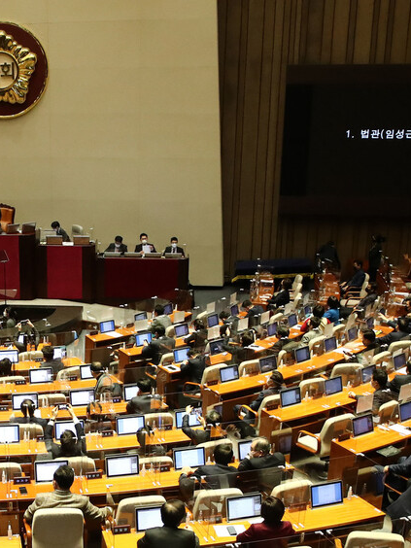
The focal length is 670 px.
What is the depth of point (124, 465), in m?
6.79
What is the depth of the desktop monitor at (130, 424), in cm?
782.4
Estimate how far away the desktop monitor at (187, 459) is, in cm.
692.2
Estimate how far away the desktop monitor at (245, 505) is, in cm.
592.2
